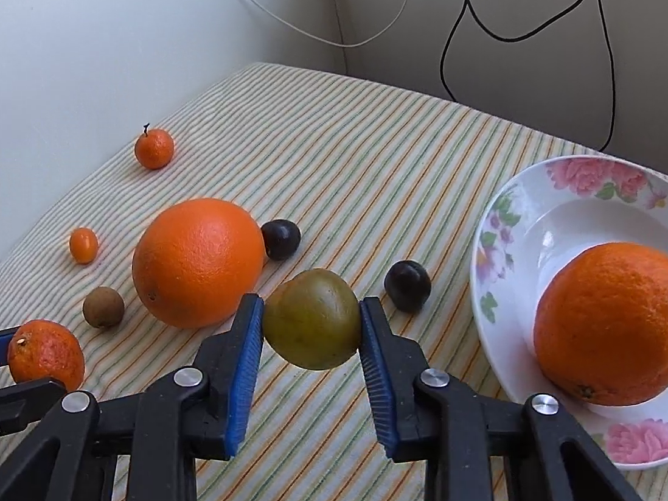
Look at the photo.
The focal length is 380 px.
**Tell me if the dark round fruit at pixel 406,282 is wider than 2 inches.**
nope

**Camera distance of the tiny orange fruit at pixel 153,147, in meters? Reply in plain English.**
The depth of the tiny orange fruit at pixel 153,147 is 0.31 meters.

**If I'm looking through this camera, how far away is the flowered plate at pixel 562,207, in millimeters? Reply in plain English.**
From the lens, the flowered plate at pixel 562,207 is about 178 millimeters away.

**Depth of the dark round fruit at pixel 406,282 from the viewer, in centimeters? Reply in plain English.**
The camera is separated from the dark round fruit at pixel 406,282 by 17 centimeters.

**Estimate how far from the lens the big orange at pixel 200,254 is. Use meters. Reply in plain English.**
The estimated depth of the big orange at pixel 200,254 from the camera is 0.16 meters.

